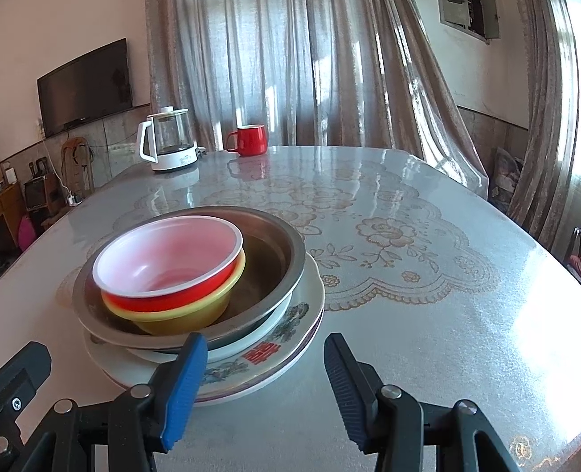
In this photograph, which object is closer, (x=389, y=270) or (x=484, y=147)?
(x=389, y=270)

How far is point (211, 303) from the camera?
158 mm

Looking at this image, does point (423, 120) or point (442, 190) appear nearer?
point (442, 190)

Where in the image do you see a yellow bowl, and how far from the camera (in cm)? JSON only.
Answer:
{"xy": [190, 314], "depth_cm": 15.0}

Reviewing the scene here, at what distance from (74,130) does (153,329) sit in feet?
8.085

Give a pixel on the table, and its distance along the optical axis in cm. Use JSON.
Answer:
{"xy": [426, 332], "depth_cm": 20.7}

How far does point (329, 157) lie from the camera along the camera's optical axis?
2.399ft

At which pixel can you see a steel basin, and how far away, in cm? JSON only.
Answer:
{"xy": [271, 248], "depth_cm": 21.8}

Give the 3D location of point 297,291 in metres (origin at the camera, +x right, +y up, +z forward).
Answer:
(0.005, -0.041, 0.200)

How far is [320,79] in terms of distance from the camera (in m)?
1.644

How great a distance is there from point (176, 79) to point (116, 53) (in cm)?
60.5

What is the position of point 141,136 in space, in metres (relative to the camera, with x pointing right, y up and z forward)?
(-0.370, 0.263, 0.589)

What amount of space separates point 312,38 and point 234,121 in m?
0.810

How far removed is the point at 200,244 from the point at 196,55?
1889mm

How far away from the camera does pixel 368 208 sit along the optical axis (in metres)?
0.435

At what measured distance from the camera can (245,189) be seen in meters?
0.518

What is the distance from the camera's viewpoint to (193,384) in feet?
0.275

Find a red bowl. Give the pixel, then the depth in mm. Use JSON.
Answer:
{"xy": [168, 266], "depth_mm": 222}

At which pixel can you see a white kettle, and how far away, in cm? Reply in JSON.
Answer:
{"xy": [168, 145], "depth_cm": 65.7}

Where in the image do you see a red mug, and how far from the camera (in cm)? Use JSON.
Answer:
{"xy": [248, 138], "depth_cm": 74.2}

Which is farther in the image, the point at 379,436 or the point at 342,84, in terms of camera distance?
the point at 342,84

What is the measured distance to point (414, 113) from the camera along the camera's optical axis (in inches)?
60.69

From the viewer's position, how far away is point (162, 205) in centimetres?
46.6
